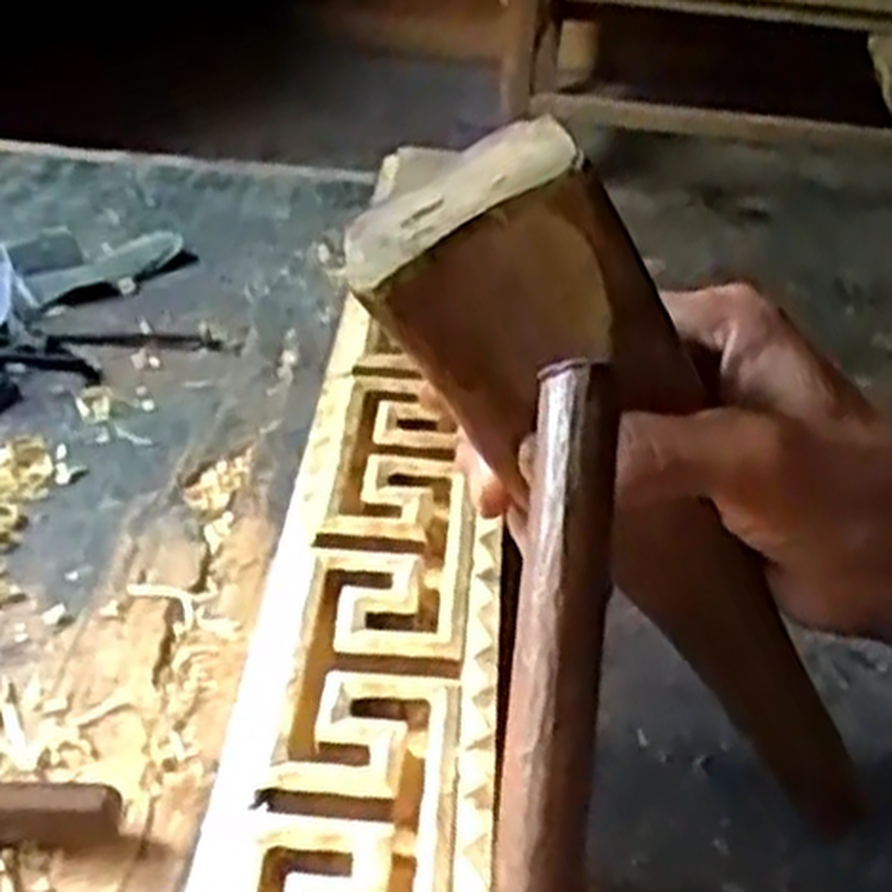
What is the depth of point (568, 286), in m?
0.386
